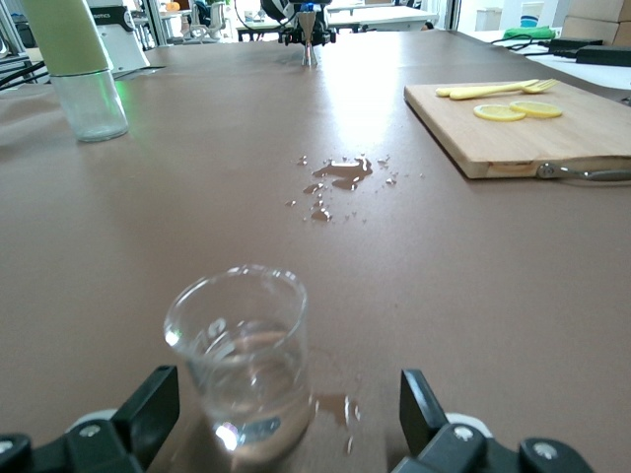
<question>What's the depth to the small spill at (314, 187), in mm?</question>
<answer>About 350 millimeters.</answer>
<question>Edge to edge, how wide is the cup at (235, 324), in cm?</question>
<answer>About 5.8 centimeters.</answer>
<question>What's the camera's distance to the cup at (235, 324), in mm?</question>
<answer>About 207 millimeters.</answer>
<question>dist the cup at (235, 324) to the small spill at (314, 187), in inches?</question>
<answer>About 6.9 inches.</answer>
